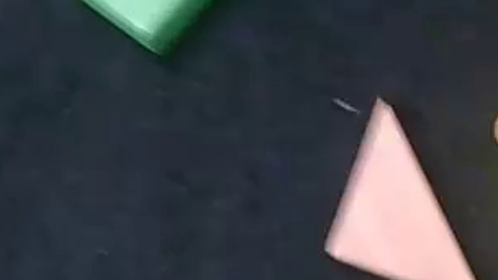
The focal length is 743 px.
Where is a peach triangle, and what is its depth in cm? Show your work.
Position in the image: (397, 222)
Edges: (332, 256), (440, 204)
Size in pixels = sqrt((440 - 332)^2 + (256 - 204)^2) = 120 px
Physical size ≈ 2.4 cm
Depth = focal length * physical size / size in pixels = 743 * 2.4 / 120 = 14.9 cm
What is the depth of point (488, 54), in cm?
16.6
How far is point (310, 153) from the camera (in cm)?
16.8
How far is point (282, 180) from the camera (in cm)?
16.7
